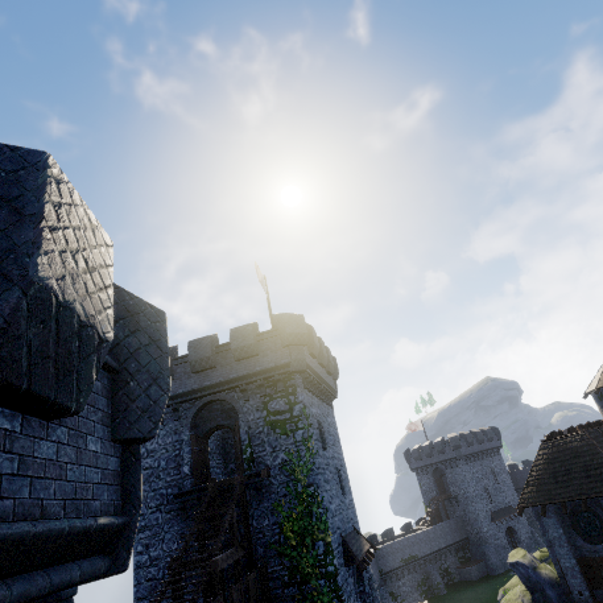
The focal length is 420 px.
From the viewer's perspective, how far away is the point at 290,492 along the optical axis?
69.6ft

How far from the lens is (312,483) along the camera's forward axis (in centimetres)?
2117

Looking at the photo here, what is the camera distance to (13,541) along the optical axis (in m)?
3.17

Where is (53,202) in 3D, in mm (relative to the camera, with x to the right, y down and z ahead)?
(-1922, -782, 3405)

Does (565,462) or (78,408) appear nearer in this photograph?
(78,408)

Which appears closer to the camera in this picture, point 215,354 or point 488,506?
point 215,354

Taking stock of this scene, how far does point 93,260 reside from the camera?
4.02 metres

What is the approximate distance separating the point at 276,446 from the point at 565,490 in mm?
16916

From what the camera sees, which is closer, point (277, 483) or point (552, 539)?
point (277, 483)

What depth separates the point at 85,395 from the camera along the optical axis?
391 centimetres

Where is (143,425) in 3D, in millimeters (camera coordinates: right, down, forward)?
(-1927, 1513, 5473)

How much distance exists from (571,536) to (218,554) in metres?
20.4

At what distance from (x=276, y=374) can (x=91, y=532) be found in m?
19.0

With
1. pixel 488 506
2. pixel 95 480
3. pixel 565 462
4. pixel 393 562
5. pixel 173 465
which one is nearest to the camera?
pixel 95 480

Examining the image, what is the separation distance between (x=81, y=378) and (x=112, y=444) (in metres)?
1.74

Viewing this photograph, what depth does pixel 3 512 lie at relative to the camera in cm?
316

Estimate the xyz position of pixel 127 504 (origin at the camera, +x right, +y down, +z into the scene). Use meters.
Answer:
(-1.99, 2.34, 5.22)

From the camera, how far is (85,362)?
150 inches

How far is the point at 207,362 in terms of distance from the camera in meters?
24.0

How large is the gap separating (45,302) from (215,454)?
28.7m

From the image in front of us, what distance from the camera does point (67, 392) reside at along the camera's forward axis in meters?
3.64

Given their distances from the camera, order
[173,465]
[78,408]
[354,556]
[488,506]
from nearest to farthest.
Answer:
1. [78,408]
2. [354,556]
3. [173,465]
4. [488,506]

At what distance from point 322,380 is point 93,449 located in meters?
23.8
